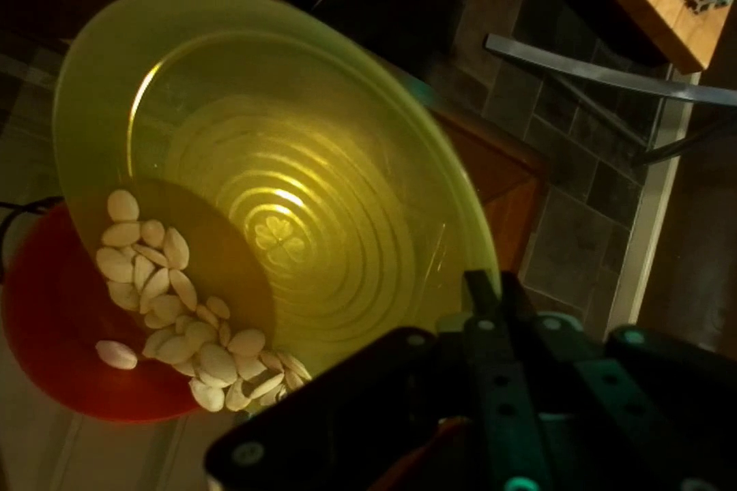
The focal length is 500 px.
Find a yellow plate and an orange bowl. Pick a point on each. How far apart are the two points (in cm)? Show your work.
Yellow plate: pixel (233, 114), depth ≈ 19.0 cm
Orange bowl: pixel (60, 314), depth ≈ 25.5 cm
Gap across the image ≈ 13.8 cm
Depth gap = 25.5 - 19.0 = 6.5 cm
Distance = √(gap across the image² + depth gap²) = √(13.8² + 6.5²) = 15.3 cm
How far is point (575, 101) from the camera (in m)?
1.426
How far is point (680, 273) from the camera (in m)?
1.437
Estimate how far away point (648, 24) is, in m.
0.534
